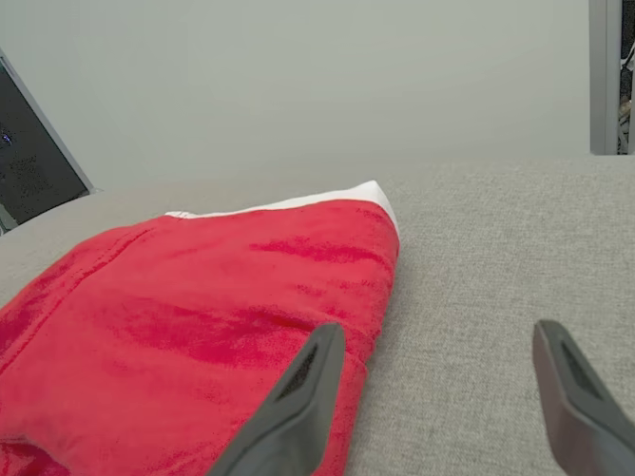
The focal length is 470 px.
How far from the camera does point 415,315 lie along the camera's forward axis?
21.3cm

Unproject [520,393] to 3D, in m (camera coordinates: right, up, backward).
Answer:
(0.073, -0.057, -0.158)

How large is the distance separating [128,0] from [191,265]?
0.69 m

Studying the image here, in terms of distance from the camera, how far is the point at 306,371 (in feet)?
0.30

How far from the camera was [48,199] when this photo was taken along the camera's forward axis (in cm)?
176.4

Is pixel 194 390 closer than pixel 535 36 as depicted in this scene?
Yes

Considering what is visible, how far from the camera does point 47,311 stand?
0.23 meters

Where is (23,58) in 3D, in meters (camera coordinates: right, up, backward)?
(-0.487, 0.300, -0.961)

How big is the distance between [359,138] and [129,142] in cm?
46.0

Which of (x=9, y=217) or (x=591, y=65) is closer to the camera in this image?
(x=591, y=65)

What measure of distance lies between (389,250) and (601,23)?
0.46 meters

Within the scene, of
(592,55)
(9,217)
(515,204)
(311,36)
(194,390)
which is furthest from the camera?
(9,217)

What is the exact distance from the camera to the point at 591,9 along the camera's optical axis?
493 millimetres

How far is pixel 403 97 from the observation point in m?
0.66

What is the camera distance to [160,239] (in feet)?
0.85

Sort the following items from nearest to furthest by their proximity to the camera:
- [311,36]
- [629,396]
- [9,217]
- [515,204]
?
1. [629,396]
2. [515,204]
3. [311,36]
4. [9,217]

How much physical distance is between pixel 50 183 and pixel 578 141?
1684 mm

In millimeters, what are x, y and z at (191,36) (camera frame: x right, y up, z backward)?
(-172, 287, -772)

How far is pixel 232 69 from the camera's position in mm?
771

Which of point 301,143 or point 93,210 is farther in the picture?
point 301,143

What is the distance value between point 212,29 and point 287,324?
0.66 m

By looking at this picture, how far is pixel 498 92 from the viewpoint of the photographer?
1.930ft

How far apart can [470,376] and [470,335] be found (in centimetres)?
2.2
